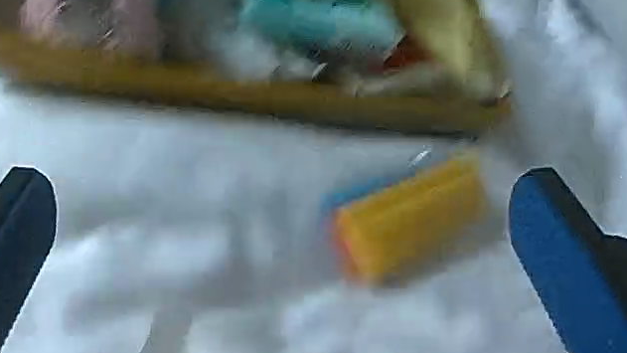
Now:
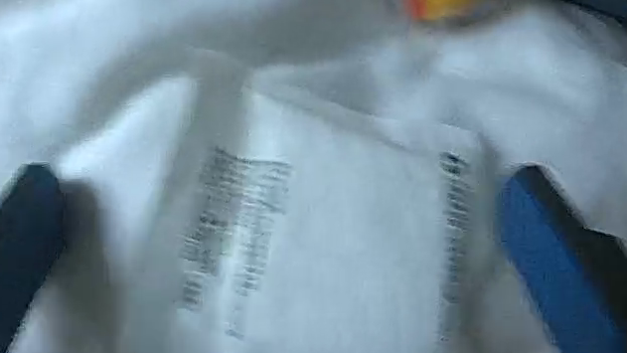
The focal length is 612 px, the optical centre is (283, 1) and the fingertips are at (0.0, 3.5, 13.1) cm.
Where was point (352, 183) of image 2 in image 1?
out of view
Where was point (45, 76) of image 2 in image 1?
[40, 299]
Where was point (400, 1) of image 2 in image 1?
[330, 267]
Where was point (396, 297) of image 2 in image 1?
out of view
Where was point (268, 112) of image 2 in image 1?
[202, 345]
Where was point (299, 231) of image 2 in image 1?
out of view
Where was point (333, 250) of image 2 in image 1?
out of view
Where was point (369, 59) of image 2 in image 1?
[289, 309]
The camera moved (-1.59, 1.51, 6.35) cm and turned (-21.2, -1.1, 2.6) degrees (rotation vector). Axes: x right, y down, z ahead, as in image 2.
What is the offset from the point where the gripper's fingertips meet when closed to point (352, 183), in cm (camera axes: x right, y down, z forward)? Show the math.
Same point in image 1: out of view, so can't triangulate
Depth by eye ≈ 12.3 cm
Right of the camera = (x - centre x) * depth / focal length = (352 - 283) * 12.3 / 612 = 1.4 cm
Down from the camera = (y - centre y) * depth / focal length = (183 - 1) * 12.3 / 612 = 3.7 cm
From the fingertips = (right, down, depth) - fingertips = (1.4, 3.7, 12.3) - (0.0, 3.5, 13.1) = (1.4, 0.2, -0.8) cm
Would the fingertips close on that exact spot? yes
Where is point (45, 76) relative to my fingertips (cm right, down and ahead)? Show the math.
Same point in image 1: (40, 299)
Lens distortion: too large to triangulate
Depth by eye ≈ 11.8 cm
Right of the camera ≈ -4.9 cm
Down from the camera ≈ 1.5 cm
From the fingertips = (right, down, depth) - fingertips = (-4.9, 1.5, 11.8) - (0.0, 3.5, 13.1) = (-4.9, -2.0, -1.3) cm
Would the fingertips close on that exact spot? no
